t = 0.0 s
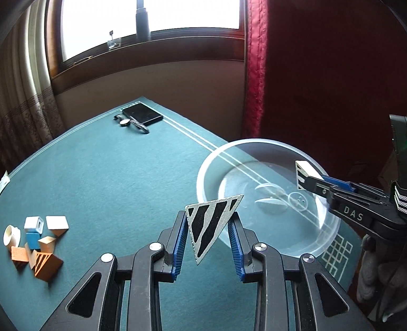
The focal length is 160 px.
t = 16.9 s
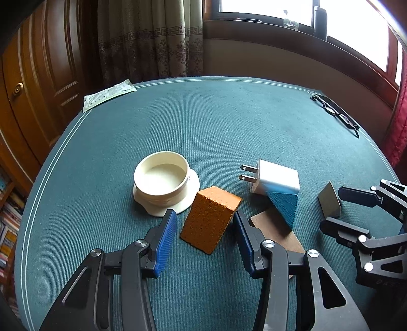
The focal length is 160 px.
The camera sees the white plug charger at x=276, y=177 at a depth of thirteen centimetres.
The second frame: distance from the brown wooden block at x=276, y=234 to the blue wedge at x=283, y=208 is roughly two centimetres
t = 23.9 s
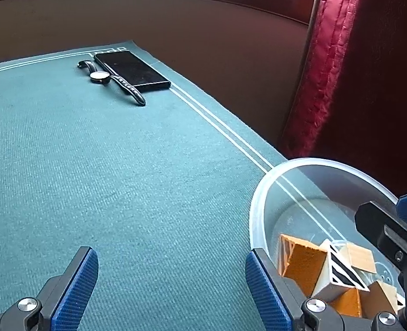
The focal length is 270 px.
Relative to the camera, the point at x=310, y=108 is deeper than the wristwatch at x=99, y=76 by twenty centimetres.
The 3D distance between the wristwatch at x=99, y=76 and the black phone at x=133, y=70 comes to six centimetres.
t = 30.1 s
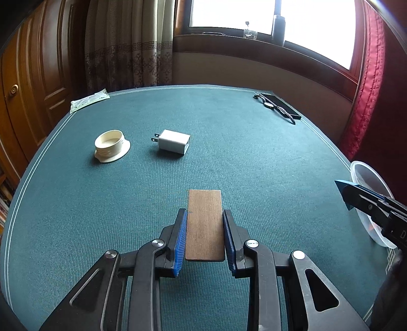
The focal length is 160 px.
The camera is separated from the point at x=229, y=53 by sixty-one centimetres.
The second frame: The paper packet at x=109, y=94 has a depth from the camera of thirty centimetres.
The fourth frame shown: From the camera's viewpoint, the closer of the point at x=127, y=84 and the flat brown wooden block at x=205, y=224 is the flat brown wooden block at x=205, y=224.
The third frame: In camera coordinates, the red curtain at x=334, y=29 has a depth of forty-six centimetres.
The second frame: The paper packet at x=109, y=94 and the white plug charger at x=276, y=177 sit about forty centimetres from each other.
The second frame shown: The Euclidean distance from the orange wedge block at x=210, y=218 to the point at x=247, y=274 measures five centimetres.
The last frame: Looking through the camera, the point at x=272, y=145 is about twenty-seven centimetres away.
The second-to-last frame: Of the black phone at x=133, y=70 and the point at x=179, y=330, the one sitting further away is the black phone at x=133, y=70.
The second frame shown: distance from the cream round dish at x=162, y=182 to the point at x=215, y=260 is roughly eight centimetres
